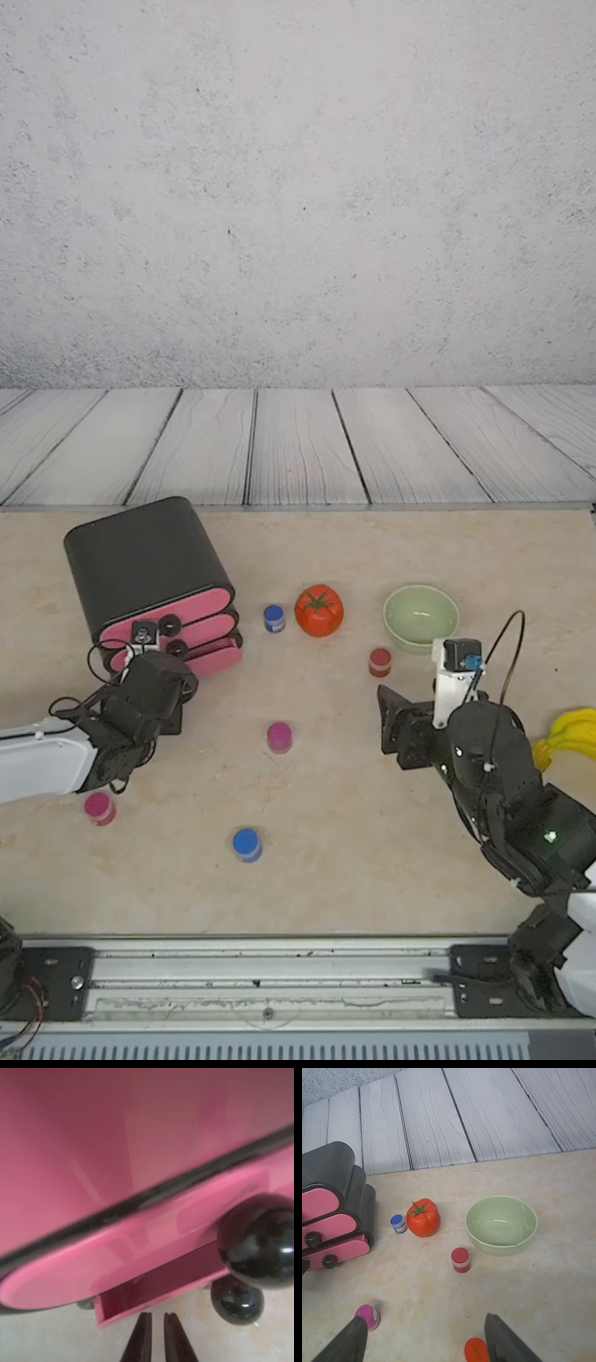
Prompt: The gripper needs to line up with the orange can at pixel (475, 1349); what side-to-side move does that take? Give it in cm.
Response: Right by 6 centimeters

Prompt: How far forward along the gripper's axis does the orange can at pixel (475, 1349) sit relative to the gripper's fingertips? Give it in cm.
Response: 6 centimeters

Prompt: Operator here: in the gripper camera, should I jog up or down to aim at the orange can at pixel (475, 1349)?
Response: Down

